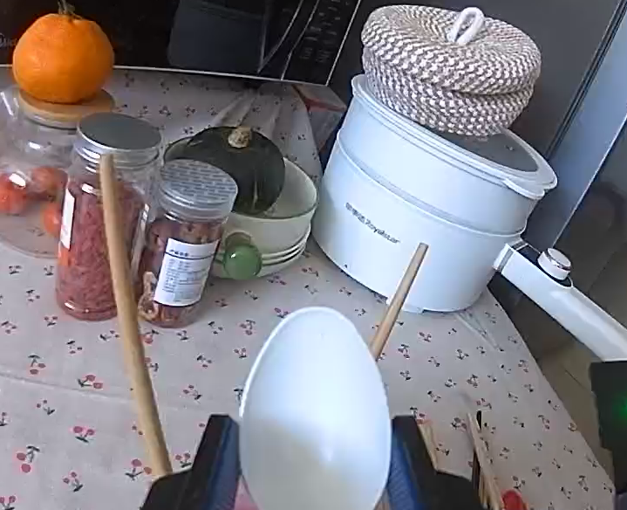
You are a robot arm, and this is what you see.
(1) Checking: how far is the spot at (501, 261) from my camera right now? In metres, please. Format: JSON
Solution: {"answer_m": 0.519}
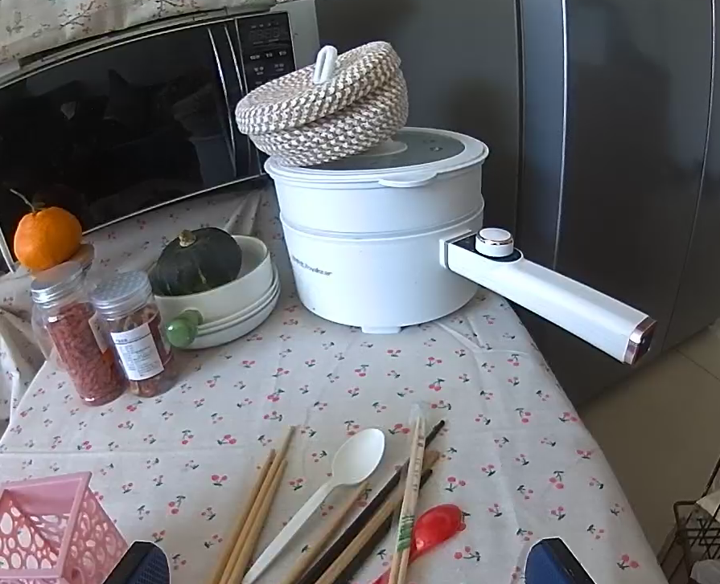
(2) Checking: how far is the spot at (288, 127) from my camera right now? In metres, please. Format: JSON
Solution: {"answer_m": 0.429}
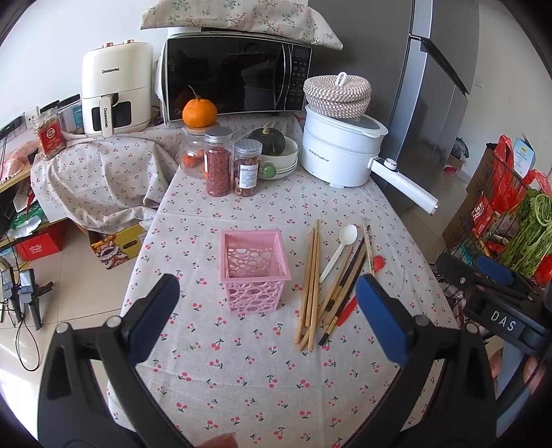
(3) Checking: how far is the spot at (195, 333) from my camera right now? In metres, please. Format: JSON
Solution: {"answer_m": 0.249}
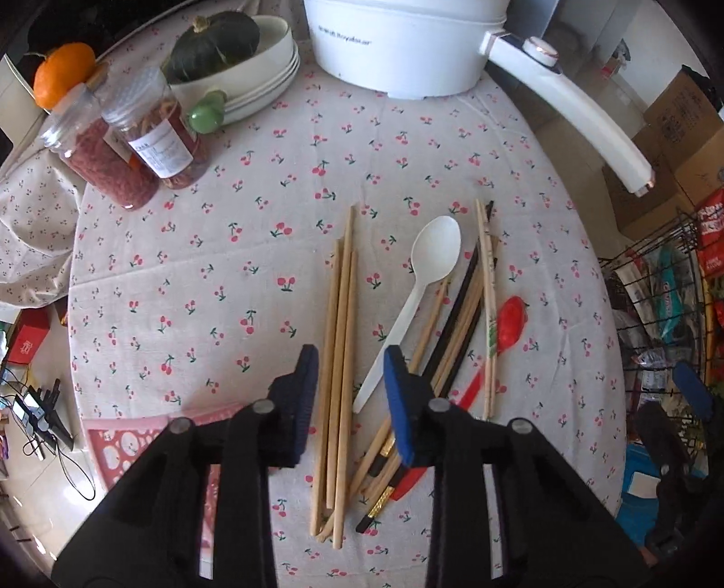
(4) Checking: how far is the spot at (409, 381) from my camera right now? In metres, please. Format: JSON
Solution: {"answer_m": 0.093}
